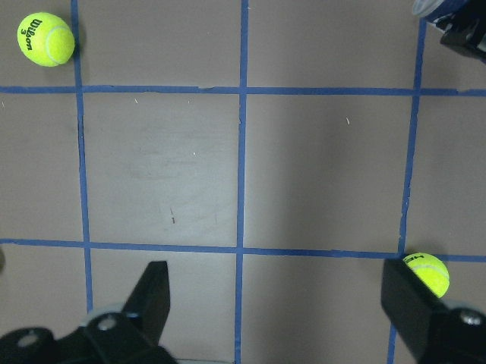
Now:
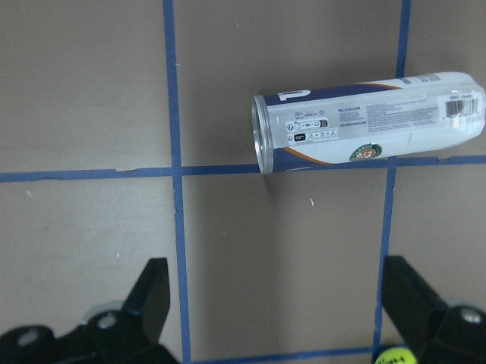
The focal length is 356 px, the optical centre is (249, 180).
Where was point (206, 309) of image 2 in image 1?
[258, 205]
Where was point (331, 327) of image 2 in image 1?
[361, 233]
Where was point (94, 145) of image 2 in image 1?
[185, 68]
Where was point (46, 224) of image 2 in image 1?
[146, 127]
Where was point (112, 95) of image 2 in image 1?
[201, 31]
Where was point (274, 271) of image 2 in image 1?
[314, 178]
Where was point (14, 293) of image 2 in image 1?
[117, 180]
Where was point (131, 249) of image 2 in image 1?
[205, 151]
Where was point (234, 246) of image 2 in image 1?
[283, 153]
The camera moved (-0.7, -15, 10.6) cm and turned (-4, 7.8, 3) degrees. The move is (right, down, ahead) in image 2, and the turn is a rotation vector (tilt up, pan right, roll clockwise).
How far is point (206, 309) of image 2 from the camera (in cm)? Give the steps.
In image 1: (258, 205)
Lens distortion: small
Without the rotation = (258, 205) rotated by (4, -7.8, -3) degrees = (210, 181)
Disparity in y = 181 - 309 = -128 px
Pixels from centre = 181 - 180 = 1 px
Depth = (focal length · move down - pixels from centre · move ahead) / disparity = (356 · (-15) - 1 · 10.6) / (-128) = (-5340 - 10.6) / (-128) = -5350.6 / (-128) = 41.8 cm
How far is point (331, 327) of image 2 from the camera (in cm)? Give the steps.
In image 1: (361, 233)
Lens distortion: small
Without the rotation = (361, 233) rotated by (4, -7.8, -3) degrees = (311, 202)
Disparity in y = 202 - 327 = -125 px
Pixels from centre = 202 - 180 = 22 px
Depth = (focal length · move down - pixels from centre · move ahead) / disparity = (356 · (-15) - 22 · 10.6) / (-125) = (-5340 - 233.2) / (-125) = -5573.2 / (-125) = 44.6 cm
